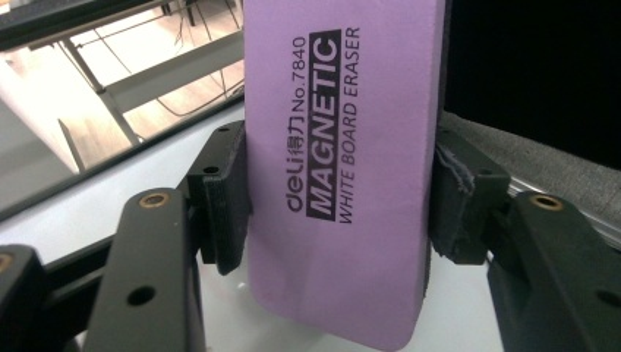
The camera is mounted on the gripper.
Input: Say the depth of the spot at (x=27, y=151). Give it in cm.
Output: around 125.5 centimeters
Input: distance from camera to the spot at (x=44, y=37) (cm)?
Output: around 66.1 centimeters
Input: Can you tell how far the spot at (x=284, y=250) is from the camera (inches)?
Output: around 4.0 inches
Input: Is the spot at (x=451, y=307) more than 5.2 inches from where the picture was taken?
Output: yes
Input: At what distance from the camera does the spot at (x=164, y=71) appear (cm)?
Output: around 145.6 centimeters
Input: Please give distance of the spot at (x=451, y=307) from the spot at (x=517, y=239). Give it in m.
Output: around 0.269 meters
